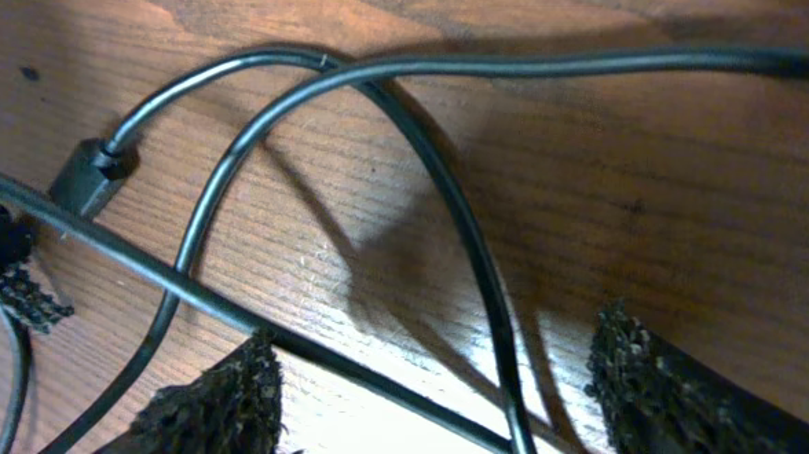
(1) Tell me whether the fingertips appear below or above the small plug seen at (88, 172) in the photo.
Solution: In the photo, the fingertips are below the small plug seen at (88, 172).
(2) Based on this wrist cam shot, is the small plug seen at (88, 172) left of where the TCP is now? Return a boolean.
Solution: True
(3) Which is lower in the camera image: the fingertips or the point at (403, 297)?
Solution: The fingertips are lower in the camera image.
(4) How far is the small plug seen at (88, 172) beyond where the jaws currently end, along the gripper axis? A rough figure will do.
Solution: Roughly 5 cm ahead of the tips.
